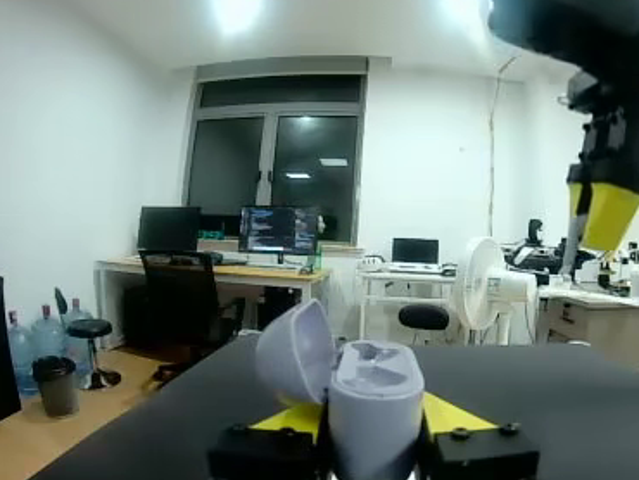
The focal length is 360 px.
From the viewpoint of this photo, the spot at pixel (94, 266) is 2.3 meters away.
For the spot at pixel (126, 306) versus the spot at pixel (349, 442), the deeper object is the spot at pixel (126, 306).
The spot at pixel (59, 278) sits 2.0 meters from the camera.
